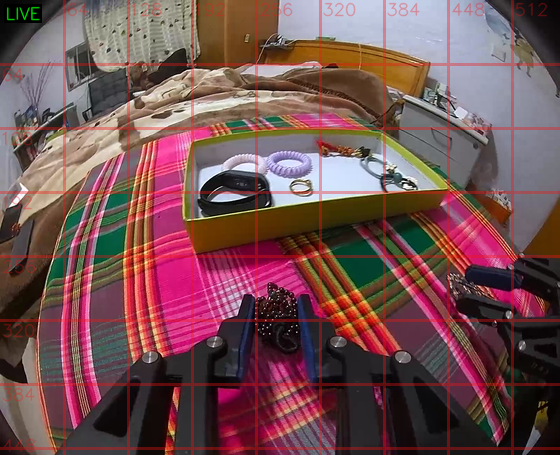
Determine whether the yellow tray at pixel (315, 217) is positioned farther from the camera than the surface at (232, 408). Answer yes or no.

yes

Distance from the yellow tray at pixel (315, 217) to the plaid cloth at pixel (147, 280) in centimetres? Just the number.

13.7

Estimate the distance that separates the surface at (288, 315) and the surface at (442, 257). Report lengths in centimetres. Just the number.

16.6

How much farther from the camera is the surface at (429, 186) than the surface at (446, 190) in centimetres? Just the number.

3.2

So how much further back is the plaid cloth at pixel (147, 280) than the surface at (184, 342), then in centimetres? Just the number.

2.5

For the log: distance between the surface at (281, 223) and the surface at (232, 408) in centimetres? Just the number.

12.8

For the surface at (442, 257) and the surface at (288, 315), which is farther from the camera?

surface at (442, 257)

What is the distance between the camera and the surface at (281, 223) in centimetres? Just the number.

15.7

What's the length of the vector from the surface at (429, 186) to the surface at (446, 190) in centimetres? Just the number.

3.4

